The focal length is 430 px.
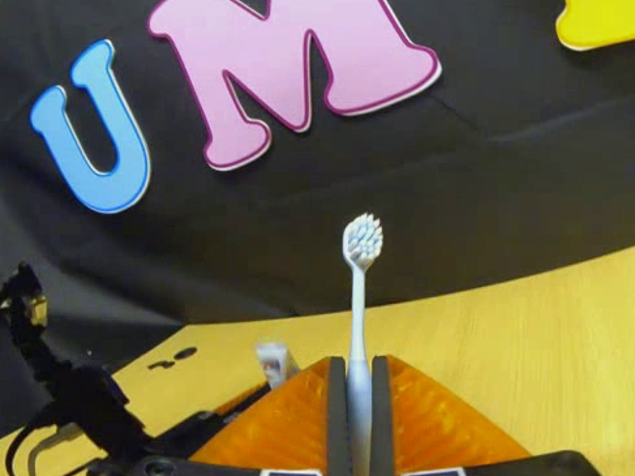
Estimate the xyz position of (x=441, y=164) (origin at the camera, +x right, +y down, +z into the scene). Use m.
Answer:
(0.146, -0.096, 0.474)

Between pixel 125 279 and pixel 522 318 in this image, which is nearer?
pixel 522 318

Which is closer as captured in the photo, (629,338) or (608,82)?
(629,338)

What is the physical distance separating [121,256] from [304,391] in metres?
0.80

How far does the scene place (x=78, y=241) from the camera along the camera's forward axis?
2.714ft

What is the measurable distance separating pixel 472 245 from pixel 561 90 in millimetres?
249

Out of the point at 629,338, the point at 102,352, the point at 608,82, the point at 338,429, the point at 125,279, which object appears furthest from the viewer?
the point at 102,352

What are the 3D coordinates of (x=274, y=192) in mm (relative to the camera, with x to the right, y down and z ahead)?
(-61, -72, 587)

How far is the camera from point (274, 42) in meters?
0.47

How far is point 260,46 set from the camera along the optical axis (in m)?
0.48

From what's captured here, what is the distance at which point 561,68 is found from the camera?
0.36 m

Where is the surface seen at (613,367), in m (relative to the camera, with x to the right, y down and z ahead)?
(0.243, 0.138, 0.277)

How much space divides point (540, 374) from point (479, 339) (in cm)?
11.4

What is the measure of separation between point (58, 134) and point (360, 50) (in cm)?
61.9

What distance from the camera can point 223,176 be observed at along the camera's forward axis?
0.60 meters

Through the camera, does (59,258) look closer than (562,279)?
No

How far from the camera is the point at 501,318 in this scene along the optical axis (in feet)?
1.49

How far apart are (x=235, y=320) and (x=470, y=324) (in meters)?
0.51

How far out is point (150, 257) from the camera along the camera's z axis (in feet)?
2.60

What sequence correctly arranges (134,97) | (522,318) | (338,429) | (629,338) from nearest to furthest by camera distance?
(338,429) < (629,338) < (522,318) < (134,97)

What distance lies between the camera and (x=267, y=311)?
78.0cm

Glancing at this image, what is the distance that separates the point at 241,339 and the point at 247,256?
190 millimetres

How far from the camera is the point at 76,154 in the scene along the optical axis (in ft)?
2.28
